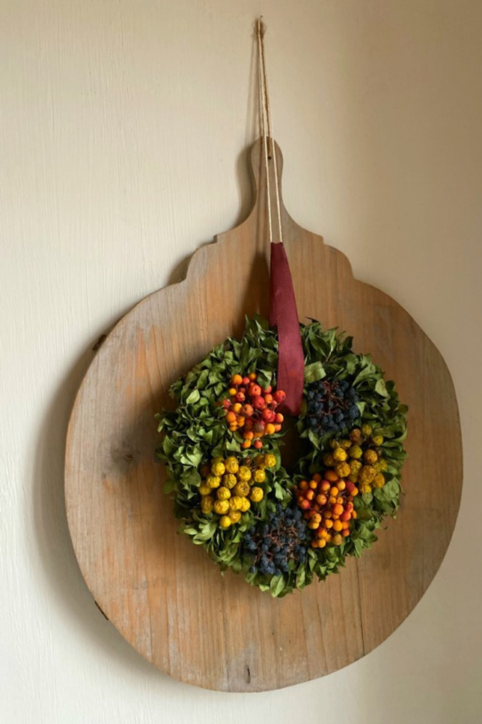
The picture puts the orange berry cluster @ (x=327, y=507) at a depth of ninety-five centimetres.
The depth of the wreath @ (x=254, y=473) is ninety-three centimetres.
The z-distance from the camera to the jute string loop @ (x=268, y=133) is one hundred four centimetres.
Measured from the camera, the surface at (x=293, y=400) is ninety-six centimetres away.
Relative to the camera, the surface at (x=99, y=240) sits at a depth of ninety-nine centimetres.
The direct distance between the wreath @ (x=254, y=473) and the jute string loop @ (x=268, y=133) works out to thirty-four centimetres.
The camera is separated from the surface at (x=230, y=560) by ninety-four centimetres.
The surface at (x=197, y=487) lies at roughly ninety-two centimetres from the camera.
